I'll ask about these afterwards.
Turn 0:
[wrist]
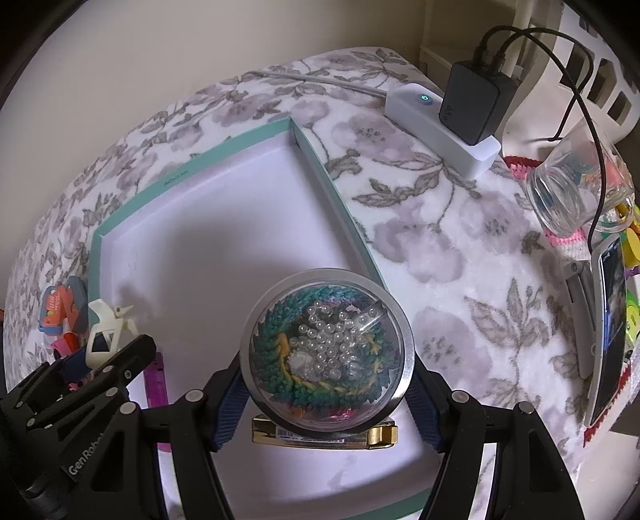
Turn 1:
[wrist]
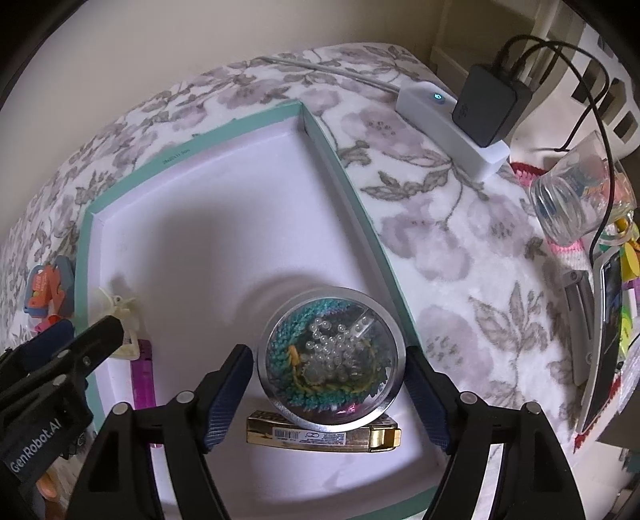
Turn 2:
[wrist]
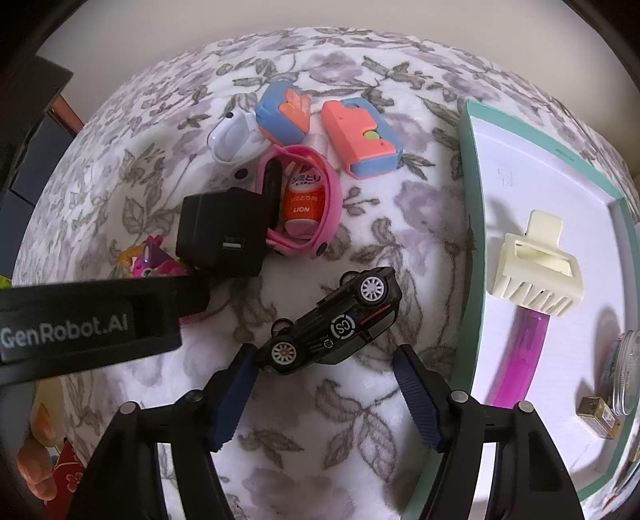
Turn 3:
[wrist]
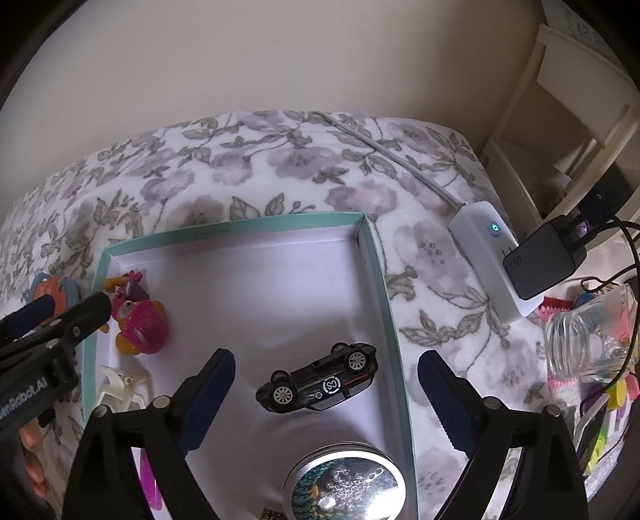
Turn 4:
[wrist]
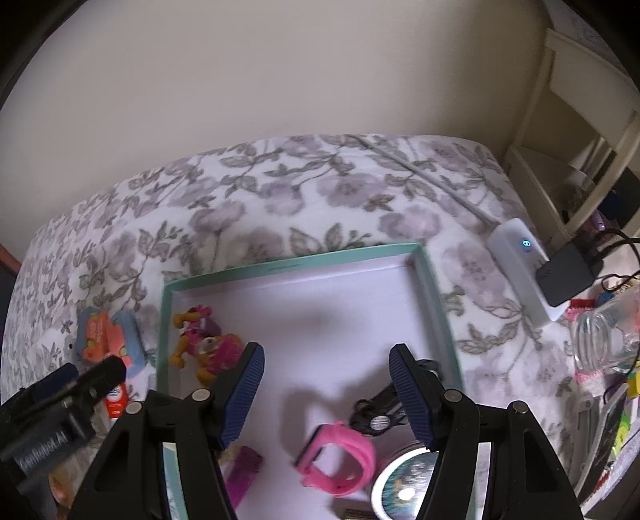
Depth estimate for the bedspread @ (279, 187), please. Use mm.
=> 271
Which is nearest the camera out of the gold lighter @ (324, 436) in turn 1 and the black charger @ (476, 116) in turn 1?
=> gold lighter
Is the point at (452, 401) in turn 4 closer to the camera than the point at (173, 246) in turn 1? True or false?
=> True.
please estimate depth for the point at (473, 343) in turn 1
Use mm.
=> 137
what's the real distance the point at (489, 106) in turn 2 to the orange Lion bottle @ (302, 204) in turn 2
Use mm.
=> 169
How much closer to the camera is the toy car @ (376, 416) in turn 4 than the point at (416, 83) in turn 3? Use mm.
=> 125
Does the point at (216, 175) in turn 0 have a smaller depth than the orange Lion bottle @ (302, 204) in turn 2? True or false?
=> False.
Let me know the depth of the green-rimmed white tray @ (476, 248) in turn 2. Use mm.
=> 106
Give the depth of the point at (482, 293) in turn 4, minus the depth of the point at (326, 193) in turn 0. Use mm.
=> 28
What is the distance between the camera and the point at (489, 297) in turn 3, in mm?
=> 187
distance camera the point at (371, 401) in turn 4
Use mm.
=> 161
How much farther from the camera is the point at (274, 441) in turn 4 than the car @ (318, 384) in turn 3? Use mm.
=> 36
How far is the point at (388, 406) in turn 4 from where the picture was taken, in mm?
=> 141
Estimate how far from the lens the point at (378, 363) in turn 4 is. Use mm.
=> 180
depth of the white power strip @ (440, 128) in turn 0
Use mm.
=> 162
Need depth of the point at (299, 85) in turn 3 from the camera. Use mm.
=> 269
